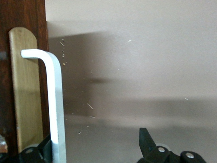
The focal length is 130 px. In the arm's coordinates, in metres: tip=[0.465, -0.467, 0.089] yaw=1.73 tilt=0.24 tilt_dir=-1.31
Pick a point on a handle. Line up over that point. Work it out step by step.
Handle: pixel (56, 102)
Going straight down, the gripper lands at: (116, 109)
Error right in the picture ≈ -0.023 m
Error up in the picture ≈ 0.051 m
Picture right, in the arm's axes = (cos(yaw), sin(yaw)) = (cos(1.73), sin(1.73)) = (-0.159, 0.987)
Picture up, in the arm's axes = (-sin(yaw), cos(yaw)) = (-0.987, -0.159)
Move = error right * picture right + error up * picture up = -0.023 * (-0.159, 0.987) + 0.051 * (-0.987, -0.159) = (-0.047, -0.031) m
New position = tip + move = (0.465, -0.467) + (-0.047, -0.031) = (0.418, -0.498) m
Distance to move = sqrt((-0.047)^2 + (-0.031)^2) = 0.056 m
Lined up already (within 0.02 m)? 0.056 >= 0.02, so no
